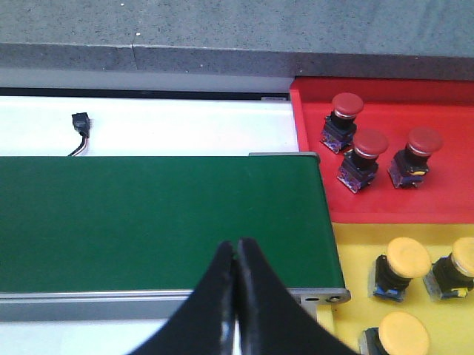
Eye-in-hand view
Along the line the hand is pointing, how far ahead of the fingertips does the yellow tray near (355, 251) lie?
Approx. 9.8 in

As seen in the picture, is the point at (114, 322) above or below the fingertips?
Below

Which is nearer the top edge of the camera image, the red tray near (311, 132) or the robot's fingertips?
The red tray near (311, 132)

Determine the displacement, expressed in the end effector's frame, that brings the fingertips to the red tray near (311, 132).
4.0 in to the right, then 2.5 in down, then 15.9 in forward

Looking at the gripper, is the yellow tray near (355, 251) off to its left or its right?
Right

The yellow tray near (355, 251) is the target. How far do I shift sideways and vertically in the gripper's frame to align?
5.0 in to the right, then 6.1 in down

